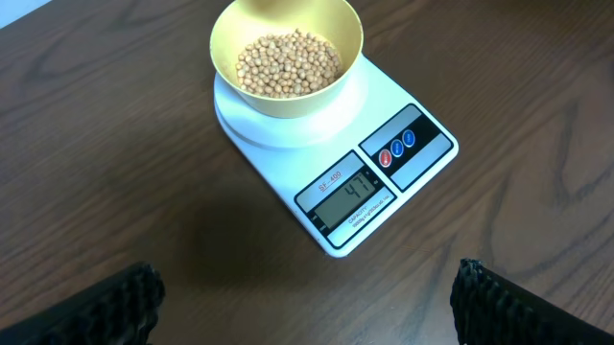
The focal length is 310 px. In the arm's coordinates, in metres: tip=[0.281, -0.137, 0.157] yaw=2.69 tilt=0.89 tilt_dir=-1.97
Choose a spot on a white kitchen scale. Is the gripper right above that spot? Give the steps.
White kitchen scale: pixel (346, 159)
Going straight down, the gripper lands at: (318, 302)
Error right in the picture: about 0.024 m
Error up in the picture: about 0.113 m
Picture right, in the arm's axes = (cos(yaw), sin(yaw)) = (cos(2.69), sin(2.69)) = (-0.900, 0.436)
Picture up, in the arm's axes = (-sin(yaw), cos(yaw)) = (-0.436, -0.900)
Move = error right * picture right + error up * picture up = 0.024 * (-0.900, 0.436) + 0.113 * (-0.436, -0.900) = (-0.071, -0.091) m
New position = tip + move = (0.281, -0.137) + (-0.071, -0.091) = (0.210, -0.228) m
Distance to move = sqrt((-0.071)^2 + (-0.091)^2) = 0.115 m
Lined up (within 0.02 m)? 0.115 >= 0.02, so no
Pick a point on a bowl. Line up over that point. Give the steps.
Bowl: pixel (252, 18)
Going straight down, the gripper lands at: (318, 302)
Error right in the picture: about -0.056 m
Error up in the picture: about 0.226 m
Picture right, in the arm's axes = (cos(yaw), sin(yaw)) = (cos(2.69), sin(2.69)) = (-0.900, 0.436)
Picture up, in the arm's axes = (-sin(yaw), cos(yaw)) = (-0.436, -0.900)
Move = error right * picture right + error up * picture up = -0.056 * (-0.900, 0.436) + 0.226 * (-0.436, -0.900) = (-0.048, -0.228) m
New position = tip + move = (0.281, -0.137) + (-0.048, -0.228) = (0.233, -0.365) m
Distance to move = sqrt((-0.048)^2 + (-0.228)^2) = 0.233 m
Lined up already (within 0.02 m)? 0.233 >= 0.02, so no
